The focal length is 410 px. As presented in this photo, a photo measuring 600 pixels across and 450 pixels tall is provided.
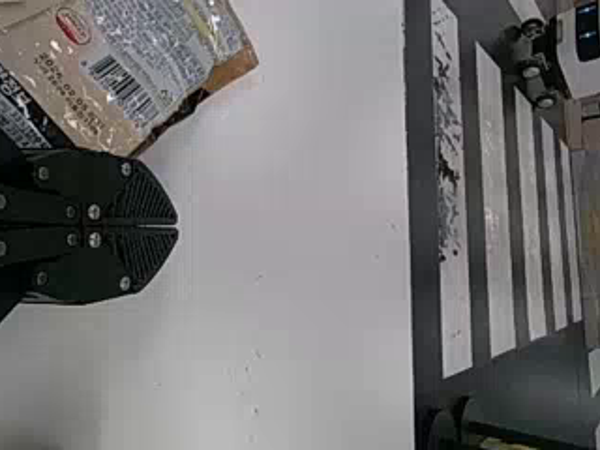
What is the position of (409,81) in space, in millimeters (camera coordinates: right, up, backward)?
(574, 752, -2117)

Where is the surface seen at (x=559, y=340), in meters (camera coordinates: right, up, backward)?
(2.628, -1.167, -4.077)

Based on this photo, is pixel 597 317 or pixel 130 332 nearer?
pixel 130 332

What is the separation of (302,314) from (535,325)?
3831 mm

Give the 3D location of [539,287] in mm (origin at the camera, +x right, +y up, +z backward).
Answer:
(2174, -571, -3670)

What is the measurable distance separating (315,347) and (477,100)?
9.812 feet

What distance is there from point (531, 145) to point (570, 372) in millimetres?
2537

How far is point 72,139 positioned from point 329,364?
244mm

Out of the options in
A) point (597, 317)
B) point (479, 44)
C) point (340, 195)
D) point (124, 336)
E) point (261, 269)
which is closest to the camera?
point (124, 336)

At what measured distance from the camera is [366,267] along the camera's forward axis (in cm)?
38.1

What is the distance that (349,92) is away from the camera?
1.257 ft

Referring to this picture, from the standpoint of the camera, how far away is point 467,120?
8.794 feet

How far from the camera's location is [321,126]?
1.146 feet

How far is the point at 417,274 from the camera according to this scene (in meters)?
2.008

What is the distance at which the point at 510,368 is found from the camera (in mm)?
2923

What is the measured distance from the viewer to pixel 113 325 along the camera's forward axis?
0.687 feet

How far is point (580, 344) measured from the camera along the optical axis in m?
4.853

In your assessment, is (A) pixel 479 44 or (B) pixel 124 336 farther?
(A) pixel 479 44

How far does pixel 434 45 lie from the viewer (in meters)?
2.383

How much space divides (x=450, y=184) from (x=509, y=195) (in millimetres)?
1137

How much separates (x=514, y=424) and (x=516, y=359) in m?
0.457

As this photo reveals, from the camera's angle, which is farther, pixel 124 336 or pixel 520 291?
pixel 520 291

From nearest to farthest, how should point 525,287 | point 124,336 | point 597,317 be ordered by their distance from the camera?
1. point 124,336
2. point 525,287
3. point 597,317
